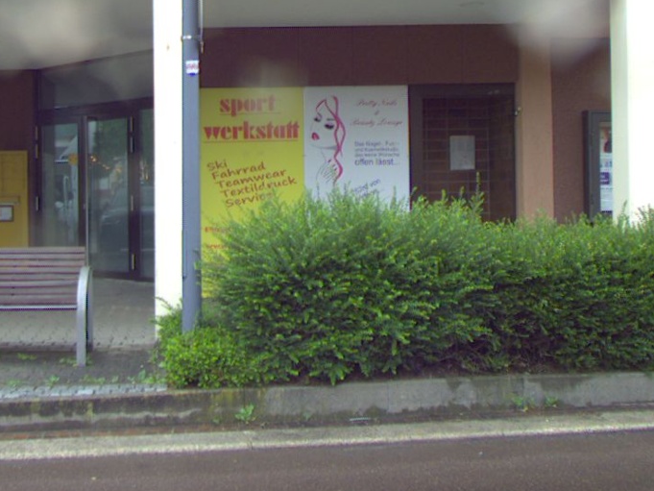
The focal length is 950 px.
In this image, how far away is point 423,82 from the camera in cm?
1098

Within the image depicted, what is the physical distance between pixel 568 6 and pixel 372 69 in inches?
83.8

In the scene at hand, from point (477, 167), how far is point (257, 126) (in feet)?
9.68

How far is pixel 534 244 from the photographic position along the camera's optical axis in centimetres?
703

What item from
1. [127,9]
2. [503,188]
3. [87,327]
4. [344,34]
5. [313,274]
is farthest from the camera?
[503,188]

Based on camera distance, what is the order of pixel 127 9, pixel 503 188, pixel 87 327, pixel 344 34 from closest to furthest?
pixel 87 327 < pixel 127 9 < pixel 344 34 < pixel 503 188

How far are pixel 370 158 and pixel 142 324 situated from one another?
3575mm

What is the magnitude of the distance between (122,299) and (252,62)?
293 centimetres

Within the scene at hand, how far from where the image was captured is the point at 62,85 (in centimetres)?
1572

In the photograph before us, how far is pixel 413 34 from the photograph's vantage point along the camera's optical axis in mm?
10851

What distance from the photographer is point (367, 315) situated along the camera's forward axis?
657 centimetres

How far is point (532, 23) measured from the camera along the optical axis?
11.1m

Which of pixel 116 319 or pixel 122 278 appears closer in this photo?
pixel 116 319

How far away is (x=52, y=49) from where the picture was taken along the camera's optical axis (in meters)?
12.3

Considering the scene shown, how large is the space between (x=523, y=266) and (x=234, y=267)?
6.59 feet

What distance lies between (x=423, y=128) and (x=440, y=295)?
5.64 meters

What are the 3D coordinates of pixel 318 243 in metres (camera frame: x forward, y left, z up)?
(6.46, 0.07, 0.02)

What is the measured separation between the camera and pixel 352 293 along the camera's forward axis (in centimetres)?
635

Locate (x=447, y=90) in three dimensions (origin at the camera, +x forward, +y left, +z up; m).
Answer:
(11.12, -1.33, 1.70)

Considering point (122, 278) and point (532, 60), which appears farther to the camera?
point (122, 278)

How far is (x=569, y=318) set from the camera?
23.3 feet

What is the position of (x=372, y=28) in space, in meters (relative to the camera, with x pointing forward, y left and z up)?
(10.79, -0.49, 2.35)

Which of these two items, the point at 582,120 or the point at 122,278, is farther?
the point at 122,278
